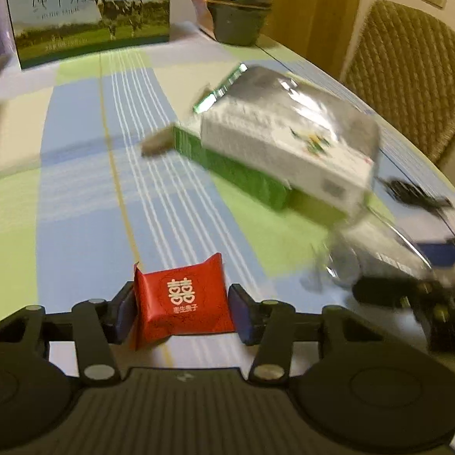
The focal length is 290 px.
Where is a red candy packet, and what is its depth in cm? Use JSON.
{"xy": [184, 300], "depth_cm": 14.1}
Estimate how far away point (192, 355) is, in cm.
14.3
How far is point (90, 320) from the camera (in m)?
0.087
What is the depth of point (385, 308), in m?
0.158
